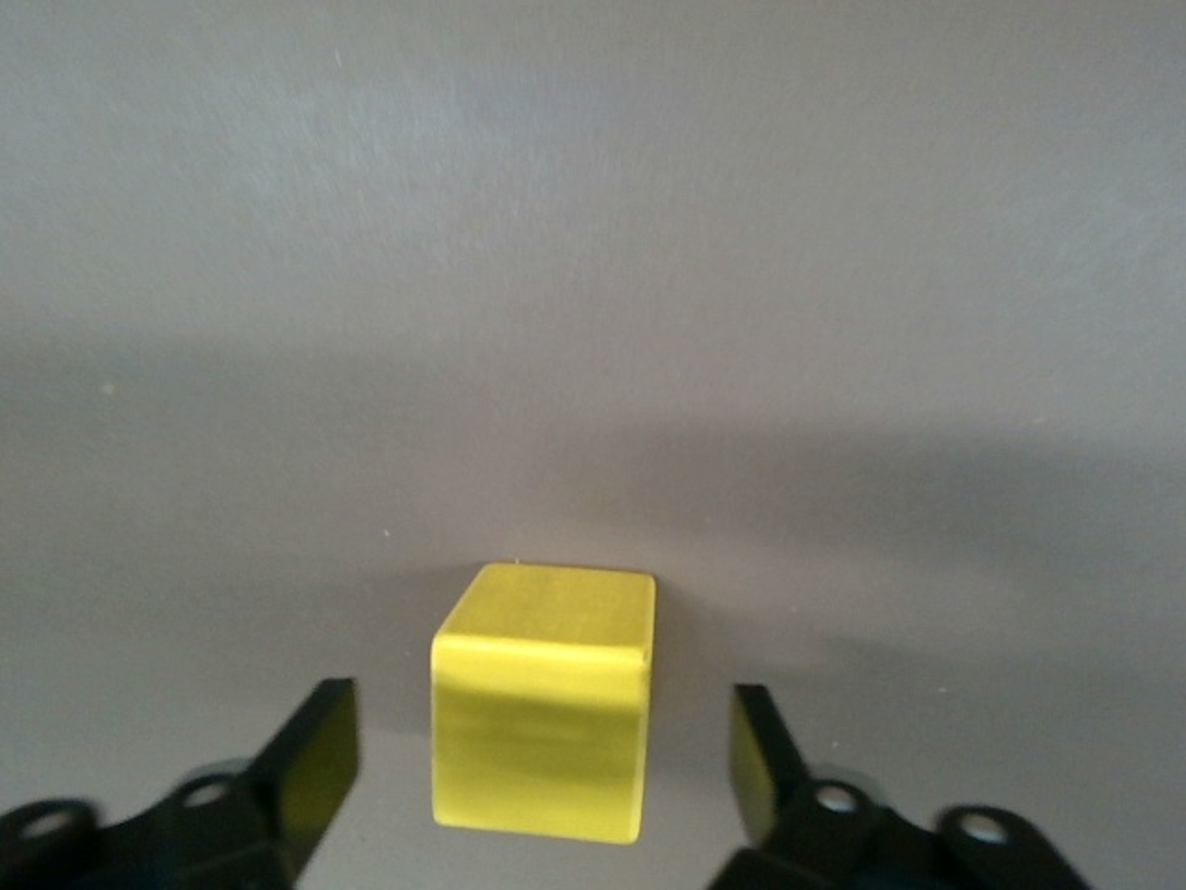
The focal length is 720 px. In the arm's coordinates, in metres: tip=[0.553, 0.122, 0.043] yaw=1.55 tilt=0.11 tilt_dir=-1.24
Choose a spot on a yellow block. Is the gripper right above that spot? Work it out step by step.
Yellow block: at (542, 653)
Spot straight below the gripper: (550, 709)
Gap right in the image ≈ -0.001 m
Gap up in the image ≈ 0.016 m
Image right, in the arm's axes = (cos(yaw), sin(yaw)) = (cos(1.55), sin(1.55)) = (0.021, 1.000)
Image up, in the arm's axes = (-sin(yaw), cos(yaw)) = (-1.000, 0.021)
Move = gap right * image right + gap up * image up = -0.001 * (0.021, 1.000) + 0.016 * (-1.000, 0.021) = (-0.016, -0.001) m
Target = tip + move = (0.553, 0.122) + (-0.016, -0.001) = (0.537, 0.121) m
Length of the move = sqrt((-0.016)^2 + (-0.001)^2) = 0.016 m
Lined up (within 0.02 m)? 0.016 < 0.02, so yes
